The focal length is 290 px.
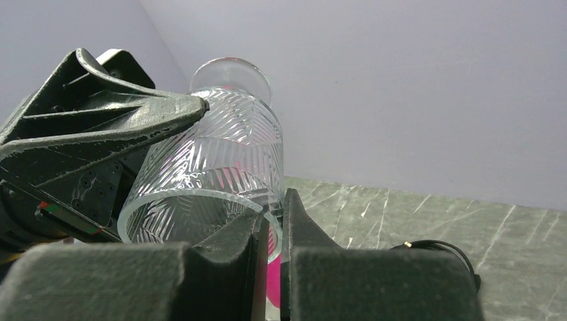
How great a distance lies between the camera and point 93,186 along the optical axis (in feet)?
0.51

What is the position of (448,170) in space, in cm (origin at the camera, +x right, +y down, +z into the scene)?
(32.7, 2.4, 58.9)

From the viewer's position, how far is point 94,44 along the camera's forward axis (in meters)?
0.68

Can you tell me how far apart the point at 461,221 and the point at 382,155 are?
20.5 centimetres

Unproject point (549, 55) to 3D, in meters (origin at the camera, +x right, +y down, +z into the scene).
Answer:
(0.358, -0.143, 0.394)

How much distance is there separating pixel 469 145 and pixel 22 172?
0.61 m

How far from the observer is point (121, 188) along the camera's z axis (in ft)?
0.61

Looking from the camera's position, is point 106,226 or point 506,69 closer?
point 106,226

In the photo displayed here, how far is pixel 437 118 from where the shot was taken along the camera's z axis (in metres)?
0.54

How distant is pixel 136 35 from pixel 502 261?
0.94 meters

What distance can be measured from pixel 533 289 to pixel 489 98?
0.30m

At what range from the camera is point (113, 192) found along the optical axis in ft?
0.54

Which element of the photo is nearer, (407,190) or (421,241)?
(421,241)

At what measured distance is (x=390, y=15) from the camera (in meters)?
0.47

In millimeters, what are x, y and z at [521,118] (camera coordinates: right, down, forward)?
(373, -66, 459)

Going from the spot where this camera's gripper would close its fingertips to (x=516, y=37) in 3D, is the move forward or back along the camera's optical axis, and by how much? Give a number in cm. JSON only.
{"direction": "forward", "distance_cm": 25.2}

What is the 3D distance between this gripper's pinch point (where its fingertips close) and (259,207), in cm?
3.6

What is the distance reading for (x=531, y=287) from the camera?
0.44 m

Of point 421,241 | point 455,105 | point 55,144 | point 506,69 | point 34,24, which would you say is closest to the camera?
point 55,144

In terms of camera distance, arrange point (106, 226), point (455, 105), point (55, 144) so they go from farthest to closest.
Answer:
point (455, 105) → point (106, 226) → point (55, 144)

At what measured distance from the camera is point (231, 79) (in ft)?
0.60

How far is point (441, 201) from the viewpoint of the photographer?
0.62 m

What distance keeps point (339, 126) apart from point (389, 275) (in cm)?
65.6

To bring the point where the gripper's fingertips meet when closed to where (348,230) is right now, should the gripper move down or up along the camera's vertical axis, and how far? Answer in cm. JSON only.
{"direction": "down", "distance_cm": 14.0}

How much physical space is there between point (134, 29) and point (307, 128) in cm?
51.7

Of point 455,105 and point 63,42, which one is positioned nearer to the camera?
point 455,105

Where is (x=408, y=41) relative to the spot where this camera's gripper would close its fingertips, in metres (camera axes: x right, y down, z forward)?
(0.204, -0.215, 0.331)
